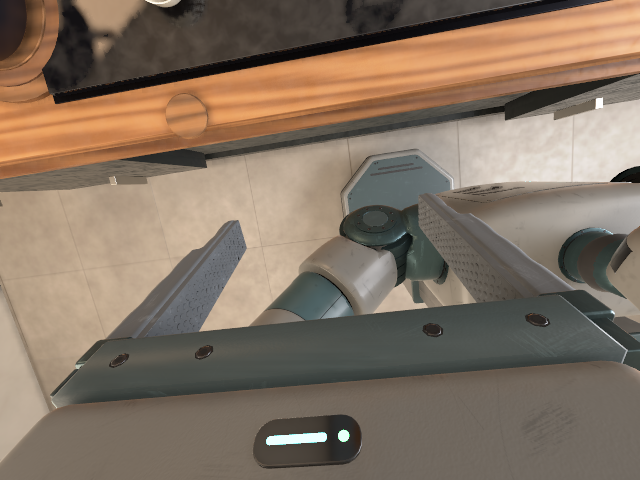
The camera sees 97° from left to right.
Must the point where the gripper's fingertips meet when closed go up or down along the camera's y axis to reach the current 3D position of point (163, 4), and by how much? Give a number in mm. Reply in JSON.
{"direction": "up", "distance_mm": 503}

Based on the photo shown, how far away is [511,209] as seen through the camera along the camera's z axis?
0.34 metres

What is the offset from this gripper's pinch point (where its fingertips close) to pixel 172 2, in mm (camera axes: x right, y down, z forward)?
(-331, -510, 418)

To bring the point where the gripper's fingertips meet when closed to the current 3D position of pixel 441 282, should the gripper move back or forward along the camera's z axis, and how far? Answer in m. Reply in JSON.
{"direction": "forward", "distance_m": 0.213}

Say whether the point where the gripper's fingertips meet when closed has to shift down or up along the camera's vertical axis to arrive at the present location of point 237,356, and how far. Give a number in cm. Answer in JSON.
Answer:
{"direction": "down", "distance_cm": 4.2}

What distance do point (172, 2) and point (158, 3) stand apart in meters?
0.03

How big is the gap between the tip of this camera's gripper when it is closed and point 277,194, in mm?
1522

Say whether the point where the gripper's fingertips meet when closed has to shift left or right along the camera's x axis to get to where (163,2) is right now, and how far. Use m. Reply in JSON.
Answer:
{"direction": "left", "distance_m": 0.345}

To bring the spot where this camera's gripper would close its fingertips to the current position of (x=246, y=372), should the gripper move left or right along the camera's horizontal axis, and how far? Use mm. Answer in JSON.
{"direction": "left", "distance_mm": 23}

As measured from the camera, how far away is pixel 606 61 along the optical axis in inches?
27.25

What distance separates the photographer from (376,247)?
0.39 m

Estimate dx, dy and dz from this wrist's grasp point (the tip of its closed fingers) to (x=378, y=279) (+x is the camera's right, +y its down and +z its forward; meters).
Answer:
(0.069, 0.064, 0.160)

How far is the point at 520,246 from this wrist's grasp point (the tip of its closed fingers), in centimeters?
27.4

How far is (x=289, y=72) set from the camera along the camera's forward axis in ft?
2.31

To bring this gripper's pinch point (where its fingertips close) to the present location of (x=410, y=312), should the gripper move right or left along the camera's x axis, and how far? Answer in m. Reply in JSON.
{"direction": "right", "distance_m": 0.018}

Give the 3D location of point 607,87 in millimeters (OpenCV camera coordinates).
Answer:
(938, -498, 928)

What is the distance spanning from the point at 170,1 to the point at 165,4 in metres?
0.01

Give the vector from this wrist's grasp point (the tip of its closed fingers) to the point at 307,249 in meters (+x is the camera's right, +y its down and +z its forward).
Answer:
(-0.083, 0.071, 1.537)
